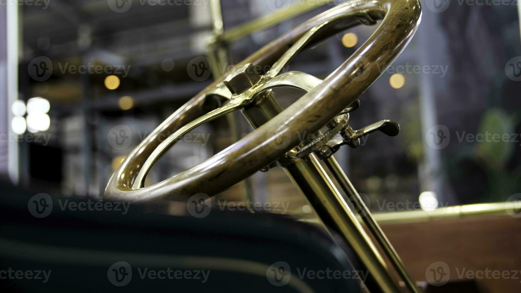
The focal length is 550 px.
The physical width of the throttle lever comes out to 2.4cm.
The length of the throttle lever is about 10.0cm.
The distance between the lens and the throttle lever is 63.5cm.
